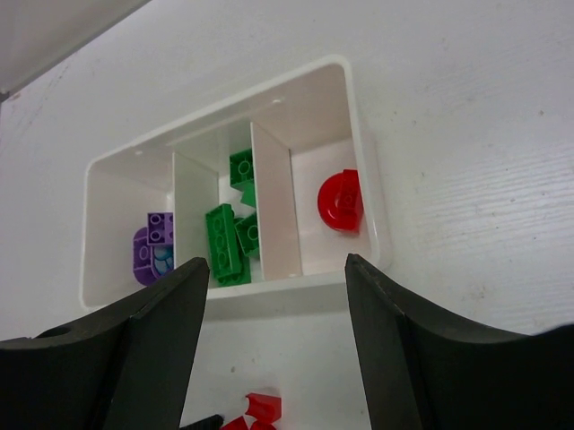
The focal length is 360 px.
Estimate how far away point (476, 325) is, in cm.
7.7
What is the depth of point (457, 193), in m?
0.26
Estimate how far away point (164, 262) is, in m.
0.35
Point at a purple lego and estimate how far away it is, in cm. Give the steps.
Position in the image: (160, 221)
Opposite edges: (160, 212), (160, 245)
Size in pixels = 245 - 212 = 33 px
Physical size ≈ 3.1 cm
Depth = focal length × physical size / size in pixels = 360 × 3.1 / 33 = 33.8 cm
